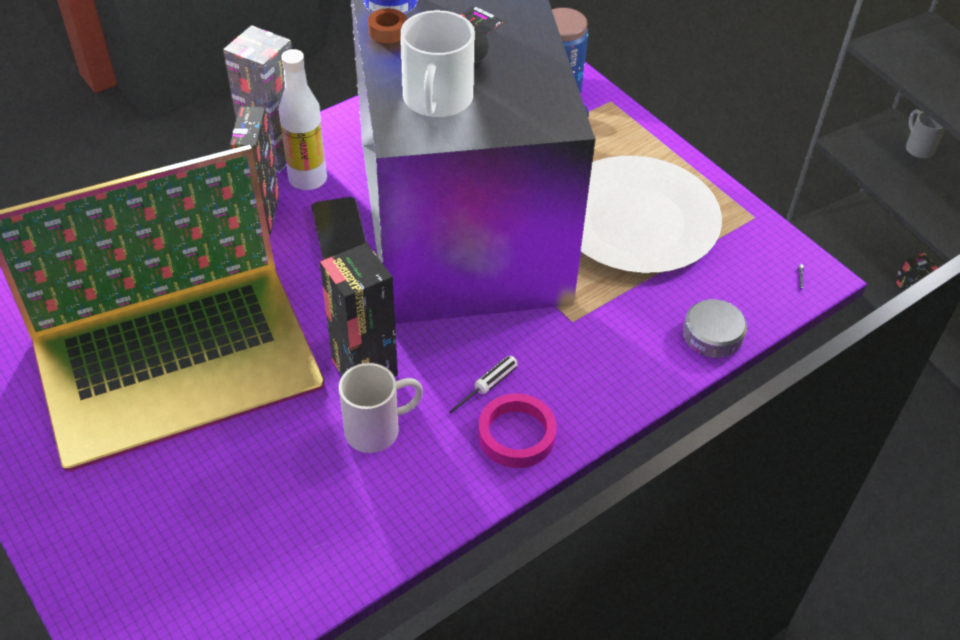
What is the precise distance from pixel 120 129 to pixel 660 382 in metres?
2.249

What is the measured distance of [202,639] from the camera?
1.282 m

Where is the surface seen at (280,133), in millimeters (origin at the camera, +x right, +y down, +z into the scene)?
(-308, -288, 1740)

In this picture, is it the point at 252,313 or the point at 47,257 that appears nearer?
the point at 47,257

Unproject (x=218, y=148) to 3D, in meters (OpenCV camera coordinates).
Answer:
(-0.747, -0.490, 3.222)

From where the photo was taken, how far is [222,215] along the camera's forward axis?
5.053 ft

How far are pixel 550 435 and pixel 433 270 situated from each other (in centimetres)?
27.3

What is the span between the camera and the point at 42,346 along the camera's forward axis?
1534 mm

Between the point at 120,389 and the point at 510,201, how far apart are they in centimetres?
57.1

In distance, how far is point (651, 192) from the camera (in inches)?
69.60

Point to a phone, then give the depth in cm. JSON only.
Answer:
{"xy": [338, 225], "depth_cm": 170.1}

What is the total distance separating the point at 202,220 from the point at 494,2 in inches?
19.73

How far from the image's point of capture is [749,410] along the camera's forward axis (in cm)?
130.6

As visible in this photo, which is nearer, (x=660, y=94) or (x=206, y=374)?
(x=206, y=374)

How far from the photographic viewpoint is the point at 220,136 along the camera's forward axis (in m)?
3.255

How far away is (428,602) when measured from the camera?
7.655ft

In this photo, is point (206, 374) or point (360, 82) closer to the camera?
point (206, 374)

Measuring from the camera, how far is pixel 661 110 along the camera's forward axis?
11.075 ft
